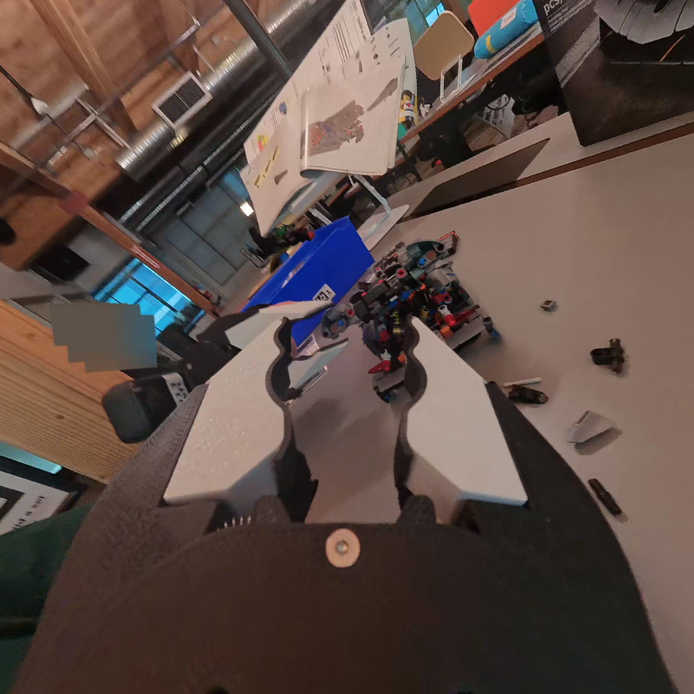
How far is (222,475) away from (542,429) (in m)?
0.19

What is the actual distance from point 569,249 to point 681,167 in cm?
9.7

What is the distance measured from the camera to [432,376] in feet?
0.31

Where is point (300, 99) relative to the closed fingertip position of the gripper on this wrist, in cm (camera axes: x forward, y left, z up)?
(53.8, 11.0, 57.3)

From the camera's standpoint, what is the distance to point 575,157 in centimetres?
35.2

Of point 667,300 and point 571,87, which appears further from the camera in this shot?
point 571,87

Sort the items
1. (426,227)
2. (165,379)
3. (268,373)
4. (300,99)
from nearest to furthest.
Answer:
(268,373) < (165,379) < (426,227) < (300,99)

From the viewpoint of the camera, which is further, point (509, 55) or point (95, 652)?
point (509, 55)

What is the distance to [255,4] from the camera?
405.7 centimetres

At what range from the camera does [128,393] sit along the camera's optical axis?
0.662 feet

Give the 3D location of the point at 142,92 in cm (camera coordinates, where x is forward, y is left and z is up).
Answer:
(406.7, 285.0, 355.2)

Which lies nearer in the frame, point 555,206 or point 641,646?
point 641,646

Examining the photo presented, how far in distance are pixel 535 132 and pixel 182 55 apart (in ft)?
18.19

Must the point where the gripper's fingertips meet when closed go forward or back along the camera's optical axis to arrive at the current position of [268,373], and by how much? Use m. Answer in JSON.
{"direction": "back", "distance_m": 0.058}

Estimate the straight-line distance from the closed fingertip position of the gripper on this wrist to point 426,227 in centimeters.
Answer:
45.1

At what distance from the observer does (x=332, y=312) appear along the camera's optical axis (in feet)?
0.76

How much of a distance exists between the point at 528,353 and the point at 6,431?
90.5 centimetres

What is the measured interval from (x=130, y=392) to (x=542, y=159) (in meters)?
0.55

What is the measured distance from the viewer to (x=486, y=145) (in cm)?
305.0

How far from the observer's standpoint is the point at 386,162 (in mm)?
554

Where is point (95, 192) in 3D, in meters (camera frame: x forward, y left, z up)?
(4.144, 3.578, 2.204)

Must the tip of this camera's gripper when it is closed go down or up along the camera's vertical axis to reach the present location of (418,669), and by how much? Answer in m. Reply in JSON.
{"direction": "down", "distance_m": 0.057}

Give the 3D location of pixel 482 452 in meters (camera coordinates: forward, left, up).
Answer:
(0.071, -0.033, -0.025)

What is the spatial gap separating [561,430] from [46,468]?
1.14 metres

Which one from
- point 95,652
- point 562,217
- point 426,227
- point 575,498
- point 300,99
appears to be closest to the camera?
point 95,652

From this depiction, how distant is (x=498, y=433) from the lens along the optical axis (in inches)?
2.96

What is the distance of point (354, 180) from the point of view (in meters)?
3.00
